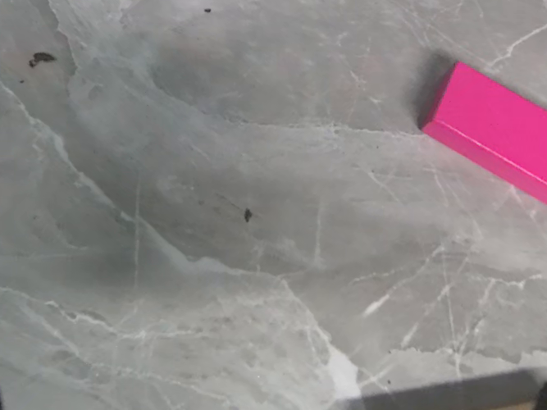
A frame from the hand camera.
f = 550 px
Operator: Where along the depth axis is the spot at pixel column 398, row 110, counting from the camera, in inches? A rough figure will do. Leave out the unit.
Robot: 9
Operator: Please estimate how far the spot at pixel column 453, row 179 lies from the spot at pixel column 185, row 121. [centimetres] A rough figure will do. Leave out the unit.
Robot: 11
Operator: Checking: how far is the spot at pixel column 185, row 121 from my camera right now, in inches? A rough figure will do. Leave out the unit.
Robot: 9
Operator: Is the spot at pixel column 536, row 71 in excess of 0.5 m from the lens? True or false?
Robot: False
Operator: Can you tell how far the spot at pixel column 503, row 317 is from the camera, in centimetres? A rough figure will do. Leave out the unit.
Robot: 22
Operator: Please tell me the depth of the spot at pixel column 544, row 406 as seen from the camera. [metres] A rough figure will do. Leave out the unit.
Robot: 0.10
